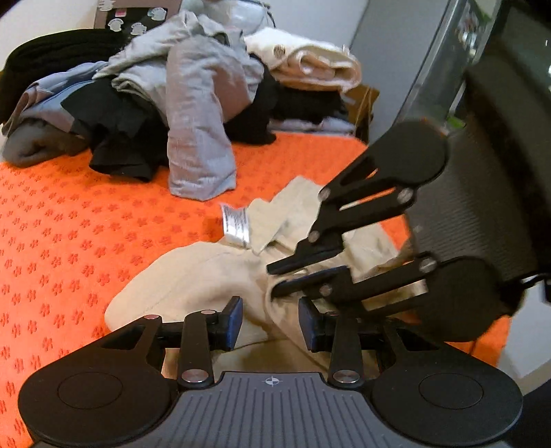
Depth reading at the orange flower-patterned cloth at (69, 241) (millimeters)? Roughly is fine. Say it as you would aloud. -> one hundred eighty millimetres
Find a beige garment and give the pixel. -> (193, 275)
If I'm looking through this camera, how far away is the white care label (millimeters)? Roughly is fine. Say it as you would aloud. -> two hundred sixteen millimetres
